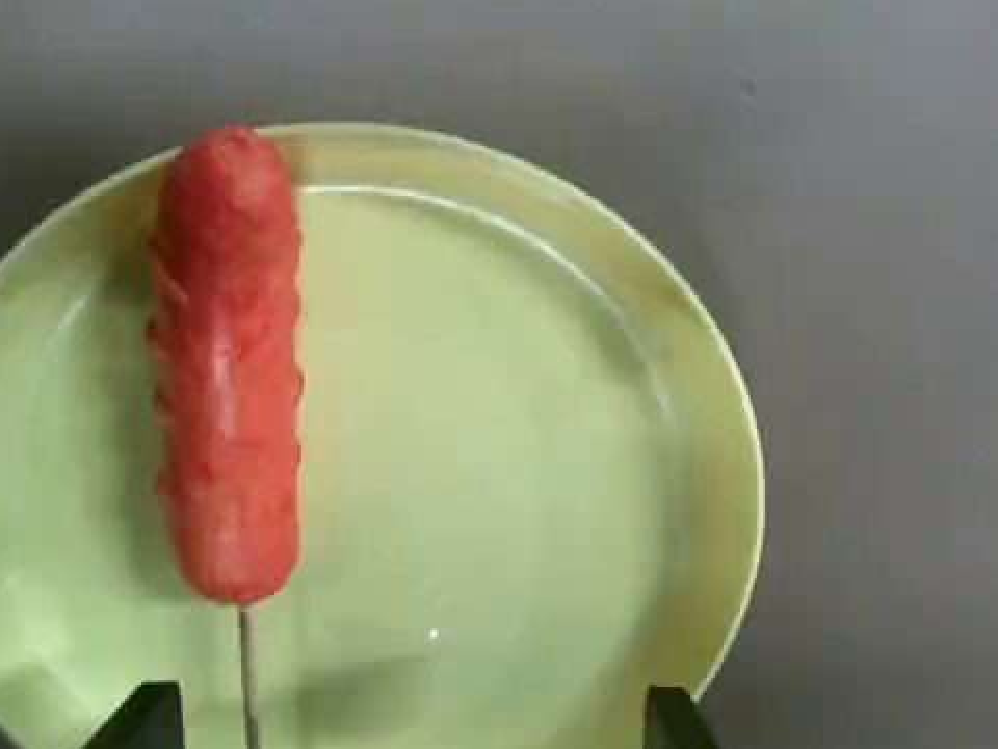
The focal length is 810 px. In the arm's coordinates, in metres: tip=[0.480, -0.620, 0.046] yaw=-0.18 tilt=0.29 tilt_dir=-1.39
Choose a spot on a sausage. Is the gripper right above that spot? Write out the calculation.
Sausage: at (229, 365)
Going straight down, the gripper lands at: (410, 577)
Error right in the image ≈ -0.029 m
Error up in the image ≈ 0.067 m
Image right, in the arm's axes = (cos(yaw), sin(yaw)) = (cos(-0.18), sin(-0.18)) = (0.984, -0.179)
Image up, in the arm's axes = (-sin(yaw), cos(yaw)) = (0.179, 0.984)
Move = error right · image right + error up · image up = -0.029 · (0.984, -0.179) + 0.067 · (0.179, 0.984) = (-0.017, 0.071) m
New position = tip + move = (0.480, -0.620) + (-0.017, 0.071) = (0.463, -0.549) m
Length of the move = √((-0.017)² + 0.071²) = 0.073 m
Lined up (within 0.02 m)? 0.073 ≥ 0.02, so no
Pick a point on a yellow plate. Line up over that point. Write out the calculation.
Yellow plate: at (479, 554)
Going straight down, the gripper lands at: (410, 577)
Error right in the image ≈ 0.016 m
Error up in the image ≈ 0.006 m
Image right, in the arm's axes = (cos(yaw), sin(yaw)) = (cos(-0.18), sin(-0.18)) = (0.984, -0.179)
Image up, in the arm's axes = (-sin(yaw), cos(yaw)) = (0.179, 0.984)
Move = error right · image right + error up · image up = 0.016 · (0.984, -0.179) + 0.006 · (0.179, 0.984) = (0.017, 0.003) m
New position = tip + move = (0.480, -0.620) + (0.017, 0.003) = (0.497, -0.617) m
Length of the move = √(0.017² + 0.003²) = 0.017 m
Already lined up (within 0.02 m)? 0.017 < 0.02, so yes
